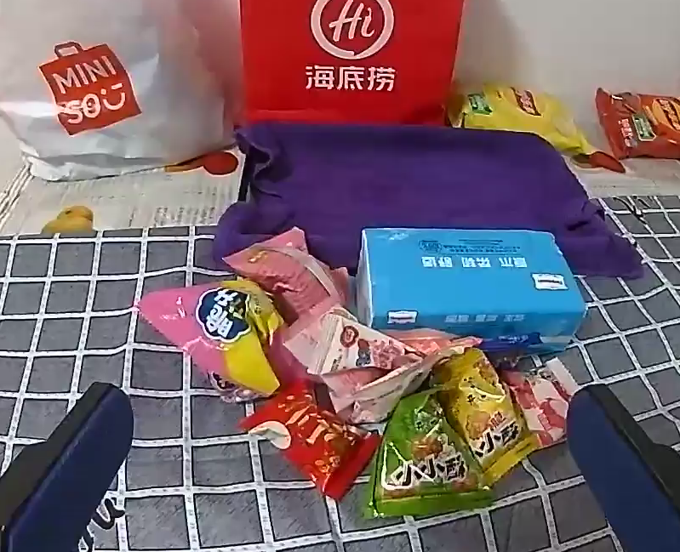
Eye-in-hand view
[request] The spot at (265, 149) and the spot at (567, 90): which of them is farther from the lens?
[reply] The spot at (567, 90)
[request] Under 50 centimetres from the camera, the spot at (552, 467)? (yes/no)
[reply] Yes
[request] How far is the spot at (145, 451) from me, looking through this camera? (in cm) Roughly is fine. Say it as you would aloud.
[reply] Thirty-one centimetres
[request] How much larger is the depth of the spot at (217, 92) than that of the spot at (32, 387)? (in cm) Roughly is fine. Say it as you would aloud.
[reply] Twenty-one centimetres
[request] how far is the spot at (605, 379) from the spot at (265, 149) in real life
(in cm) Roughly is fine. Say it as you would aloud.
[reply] Thirty-eight centimetres
